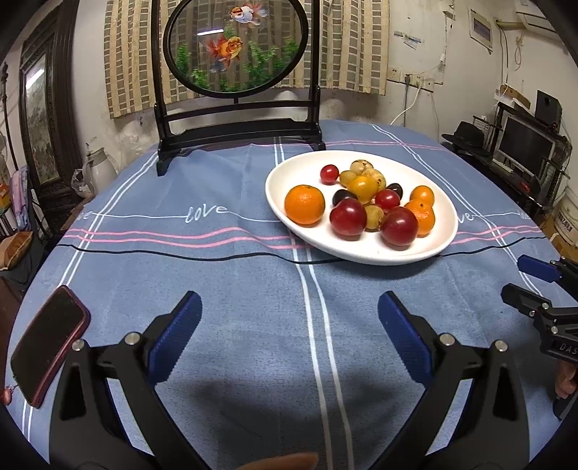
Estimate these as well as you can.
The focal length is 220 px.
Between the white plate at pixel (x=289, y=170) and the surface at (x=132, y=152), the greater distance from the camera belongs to the surface at (x=132, y=152).
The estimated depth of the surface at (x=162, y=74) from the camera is 76.4 centimeters.
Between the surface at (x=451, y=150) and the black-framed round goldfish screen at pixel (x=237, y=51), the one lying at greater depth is the surface at (x=451, y=150).
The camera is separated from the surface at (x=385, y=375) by 12.6 centimeters.
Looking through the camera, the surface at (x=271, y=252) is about 21.3 centimeters away.
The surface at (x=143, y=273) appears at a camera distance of 19.3 centimeters.
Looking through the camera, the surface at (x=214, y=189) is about 31.8 centimeters away.
